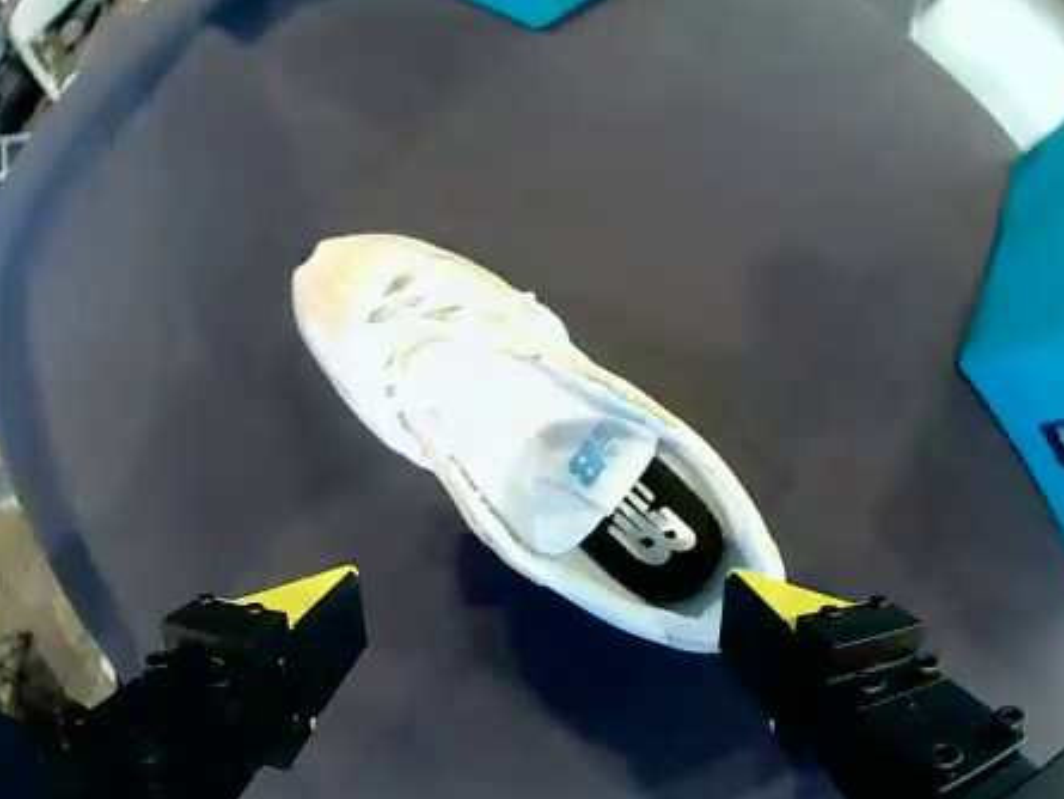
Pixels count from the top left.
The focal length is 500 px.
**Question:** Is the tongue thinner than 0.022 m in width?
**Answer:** No.

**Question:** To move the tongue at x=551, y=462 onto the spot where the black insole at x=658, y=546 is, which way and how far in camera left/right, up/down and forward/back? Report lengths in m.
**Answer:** Right 0.054 m, then down 0.050 m, then forward 0.049 m.

